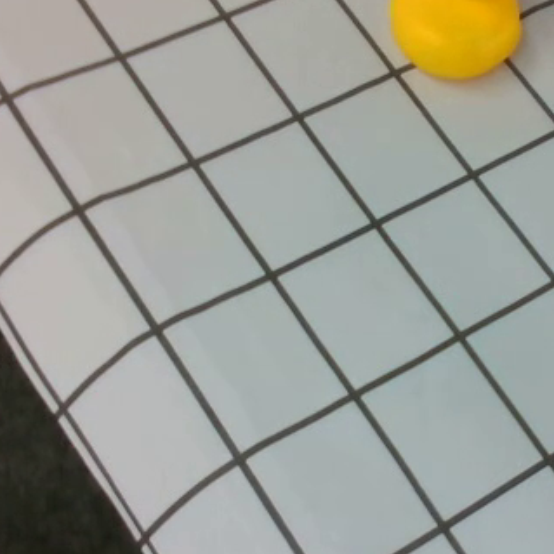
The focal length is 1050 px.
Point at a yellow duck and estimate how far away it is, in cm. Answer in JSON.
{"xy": [454, 4], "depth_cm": 35.5}
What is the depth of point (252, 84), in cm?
36.1
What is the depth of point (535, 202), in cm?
35.7
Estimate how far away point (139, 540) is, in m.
0.30
